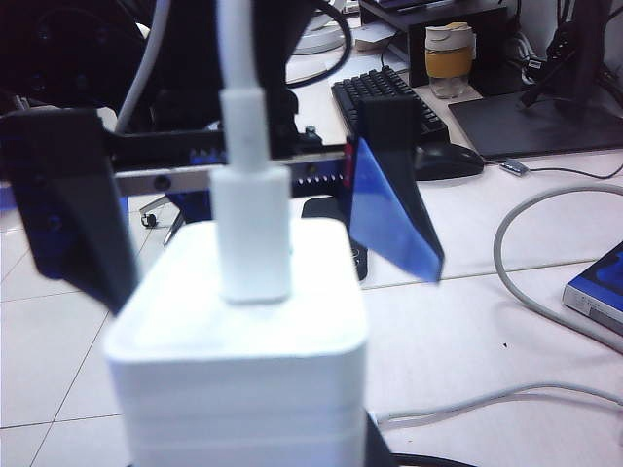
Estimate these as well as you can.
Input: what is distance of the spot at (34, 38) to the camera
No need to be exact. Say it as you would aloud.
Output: Nineteen centimetres.
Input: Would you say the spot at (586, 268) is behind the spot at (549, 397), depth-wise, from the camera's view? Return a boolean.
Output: True
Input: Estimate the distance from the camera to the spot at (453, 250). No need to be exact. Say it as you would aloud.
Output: Forty-nine centimetres.
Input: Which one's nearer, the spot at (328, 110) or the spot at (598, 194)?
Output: The spot at (598, 194).
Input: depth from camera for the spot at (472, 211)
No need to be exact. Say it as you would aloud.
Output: Fifty-five centimetres.
